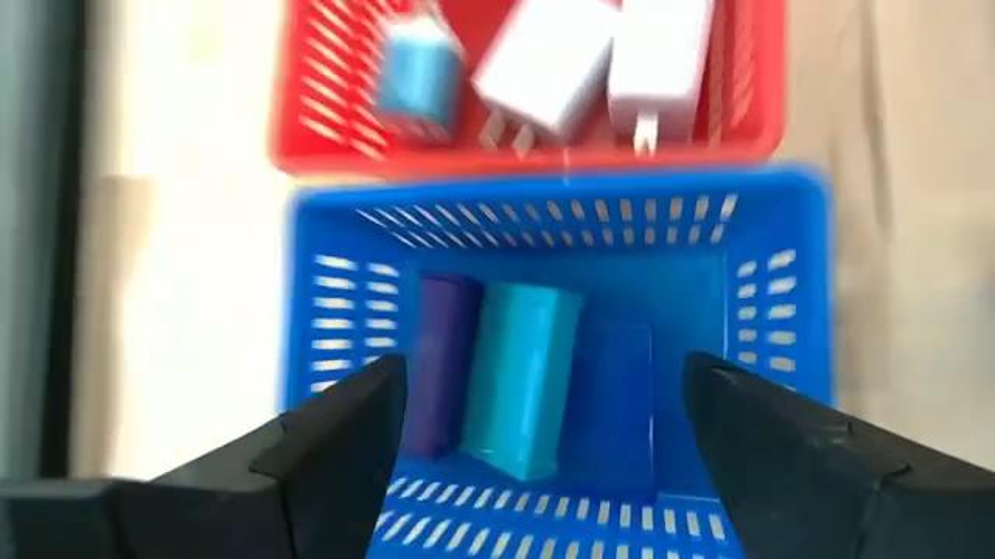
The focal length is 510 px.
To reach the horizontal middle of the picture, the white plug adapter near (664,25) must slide left.
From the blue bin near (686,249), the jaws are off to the left as seen in the photo.
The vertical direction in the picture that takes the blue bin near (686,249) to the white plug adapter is up.
